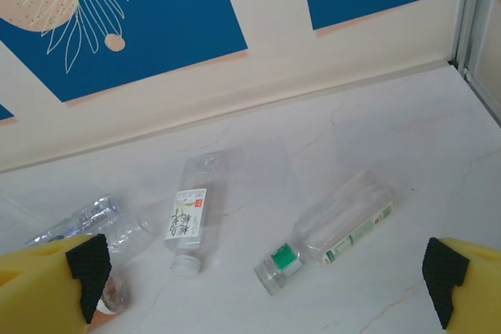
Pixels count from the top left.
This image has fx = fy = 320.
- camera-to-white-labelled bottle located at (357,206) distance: 16.1 inches.
